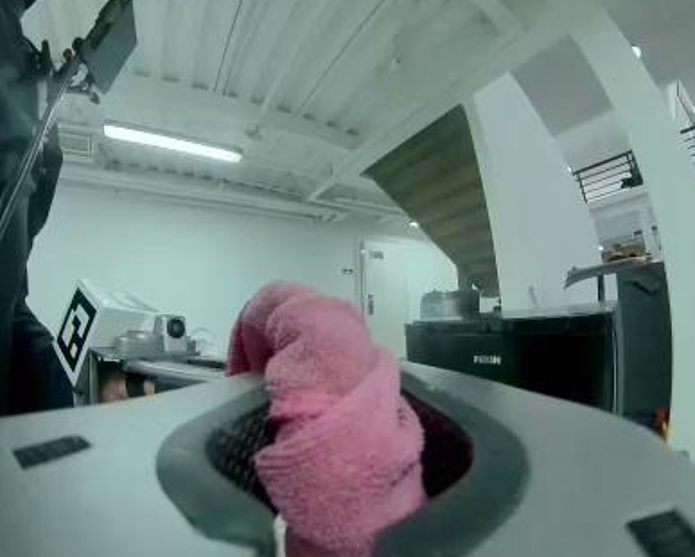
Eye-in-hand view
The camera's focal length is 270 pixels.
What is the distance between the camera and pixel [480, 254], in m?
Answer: 3.328 metres
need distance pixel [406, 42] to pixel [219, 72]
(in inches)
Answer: 54.9 inches
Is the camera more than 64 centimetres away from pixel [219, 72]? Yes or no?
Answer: yes
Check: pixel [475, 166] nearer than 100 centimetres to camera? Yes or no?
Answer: no
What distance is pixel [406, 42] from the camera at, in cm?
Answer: 139.2 centimetres
